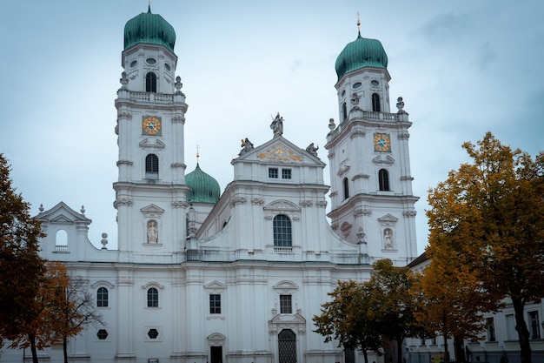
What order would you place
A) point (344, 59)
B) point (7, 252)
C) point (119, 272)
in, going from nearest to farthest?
point (7, 252), point (119, 272), point (344, 59)

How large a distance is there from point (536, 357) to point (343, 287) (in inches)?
525

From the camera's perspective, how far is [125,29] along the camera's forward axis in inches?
2457

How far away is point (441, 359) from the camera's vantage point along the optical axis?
1949 inches

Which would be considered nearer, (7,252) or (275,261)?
(7,252)

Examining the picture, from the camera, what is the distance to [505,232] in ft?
95.8

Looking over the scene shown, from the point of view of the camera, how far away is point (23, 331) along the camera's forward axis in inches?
1061

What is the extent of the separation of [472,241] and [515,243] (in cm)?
208

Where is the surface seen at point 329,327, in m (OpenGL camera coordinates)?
(3.93, -9.94, -46.66)

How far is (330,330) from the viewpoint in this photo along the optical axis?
151 ft

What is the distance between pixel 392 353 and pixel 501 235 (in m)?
30.6

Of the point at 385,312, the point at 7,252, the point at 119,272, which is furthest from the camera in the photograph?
the point at 119,272

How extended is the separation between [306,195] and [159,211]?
493 inches

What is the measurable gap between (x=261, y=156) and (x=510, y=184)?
31.7m

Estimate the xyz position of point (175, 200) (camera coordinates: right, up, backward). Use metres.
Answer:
(-8.02, -1.60, -57.25)

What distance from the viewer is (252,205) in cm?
5725

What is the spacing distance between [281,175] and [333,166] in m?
10.1

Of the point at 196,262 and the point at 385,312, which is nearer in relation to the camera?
the point at 385,312

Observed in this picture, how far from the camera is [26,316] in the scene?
84.4ft

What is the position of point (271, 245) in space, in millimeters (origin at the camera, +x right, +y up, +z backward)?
(-36, -5379, -57344)

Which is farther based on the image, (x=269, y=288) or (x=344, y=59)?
(x=344, y=59)

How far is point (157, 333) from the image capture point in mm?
54375

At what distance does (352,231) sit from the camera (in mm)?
63062
